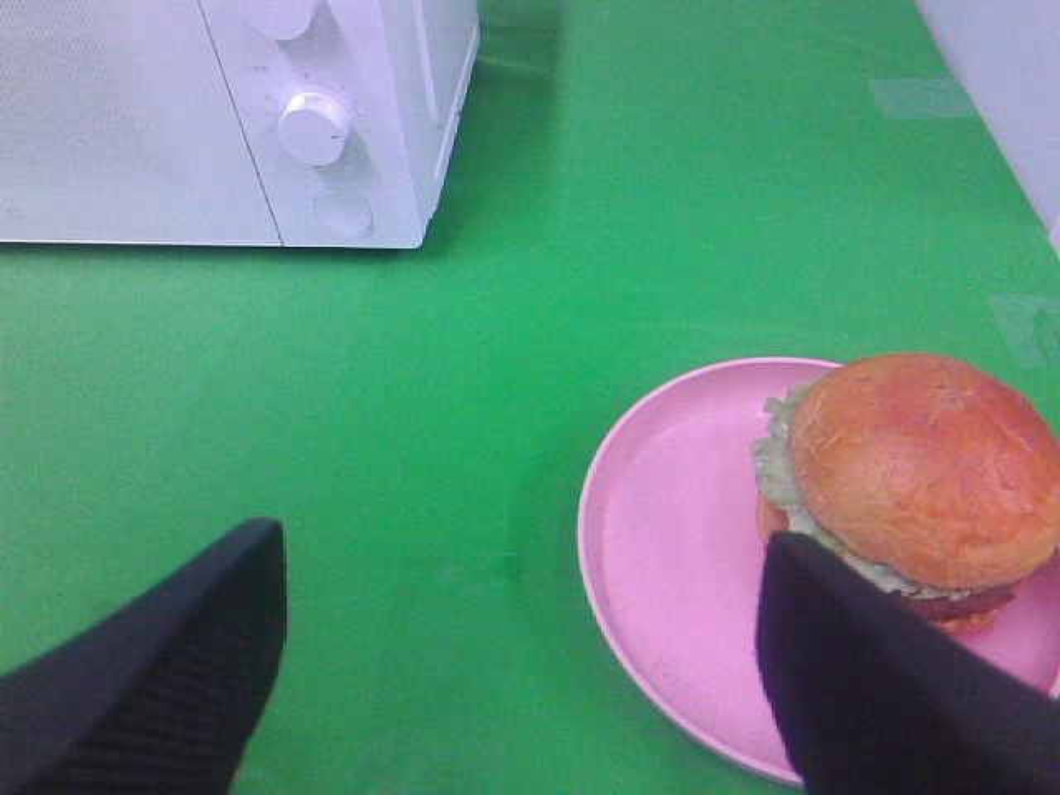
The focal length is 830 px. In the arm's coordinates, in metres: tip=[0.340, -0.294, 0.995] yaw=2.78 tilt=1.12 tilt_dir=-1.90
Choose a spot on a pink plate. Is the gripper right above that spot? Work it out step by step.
Pink plate: at (681, 532)
Spot straight below the gripper: below the image
Gap right in the image ≈ 0.063 m
Gap up in the image ≈ 0.149 m
Image right, in the arm's axes = (cos(yaw), sin(yaw)) = (cos(2.78), sin(2.78)) = (-0.935, 0.354)
Image up, in the arm's axes = (-sin(yaw), cos(yaw)) = (-0.354, -0.935)
Move = gap right × image right + gap up × image up = 0.063 × (-0.935, 0.354) + 0.149 × (-0.354, -0.935) = (-0.112, -0.117) m
Target = tip + move = (0.340, -0.294) + (-0.112, -0.117) = (0.228, -0.411) m
Distance to move = √((-0.112)² + (-0.117)²) = 0.162 m
Lined up (within 0.02 m)? 0.162 ≥ 0.02, so no
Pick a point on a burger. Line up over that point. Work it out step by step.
Burger: at (918, 462)
Spot straight below the gripper: below the image
Gap right in the image ≈ 0.130 m
Gap up in the image ≈ 0.112 m
Image right, in the arm's axes = (cos(yaw), sin(yaw)) = (cos(2.78), sin(2.78)) = (-0.935, 0.354)
Image up, in the arm's axes = (-sin(yaw), cos(yaw)) = (-0.354, -0.935)
Move = gap right × image right + gap up × image up = 0.130 × (-0.935, 0.354) + 0.112 × (-0.354, -0.935) = (-0.161, -0.059) m
Target = tip + move = (0.340, -0.294) + (-0.161, -0.059) = (0.179, -0.353) m
Distance to move = √((-0.161)² + (-0.059)²) = 0.171 m
Lined up before moving (within 0.02 m)? 0.171 ≥ 0.02, so no
